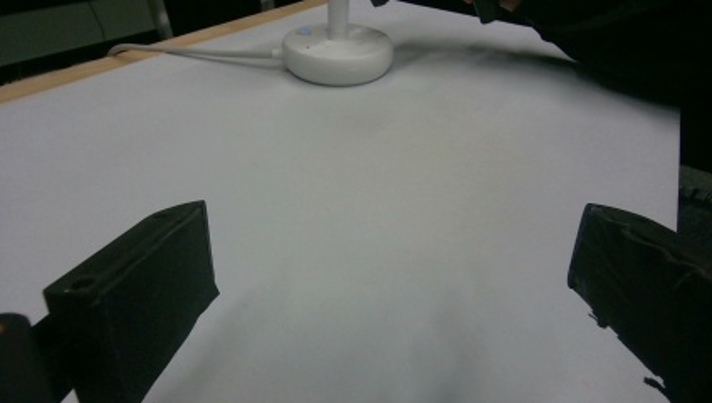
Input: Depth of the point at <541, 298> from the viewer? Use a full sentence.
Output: The point at <541, 298> appears at a camera distance of 18.8 cm.
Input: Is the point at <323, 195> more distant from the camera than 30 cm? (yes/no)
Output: no
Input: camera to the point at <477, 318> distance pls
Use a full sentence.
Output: Seen from the camera, the point at <477, 318> lies at a depth of 17.9 cm.
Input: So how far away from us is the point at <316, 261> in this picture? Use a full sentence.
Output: The z-distance from the camera to the point at <316, 261> is 20.2 cm.
